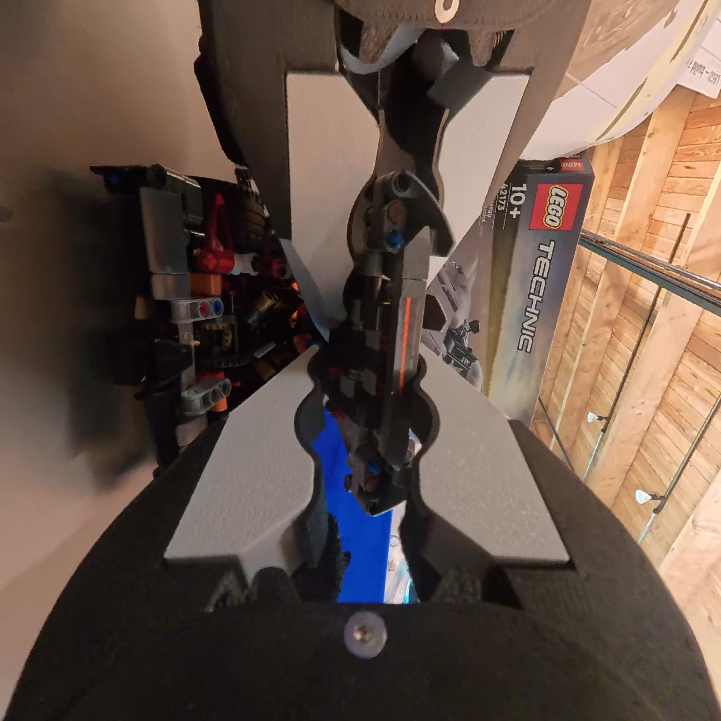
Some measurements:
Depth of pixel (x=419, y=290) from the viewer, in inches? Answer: Pixel (x=419, y=290) appears at a camera distance of 4.3 inches.
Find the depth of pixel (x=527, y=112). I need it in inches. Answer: Pixel (x=527, y=112) has a depth from the camera of 4.4 inches.
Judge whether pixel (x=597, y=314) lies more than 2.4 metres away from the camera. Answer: yes
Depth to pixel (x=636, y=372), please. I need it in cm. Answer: The z-distance from the camera to pixel (x=636, y=372) is 337.8 centimetres.
